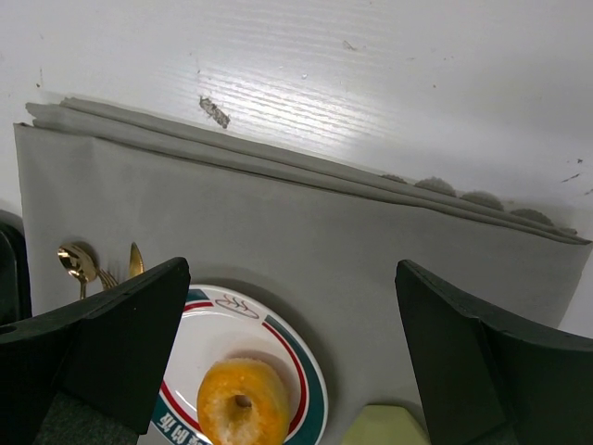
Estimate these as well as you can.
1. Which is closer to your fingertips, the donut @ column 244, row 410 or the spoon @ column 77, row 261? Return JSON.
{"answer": "donut"}
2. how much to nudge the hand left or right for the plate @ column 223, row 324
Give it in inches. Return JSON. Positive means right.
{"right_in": -2.7}
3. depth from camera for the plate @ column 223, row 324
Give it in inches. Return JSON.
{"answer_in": 12.9}
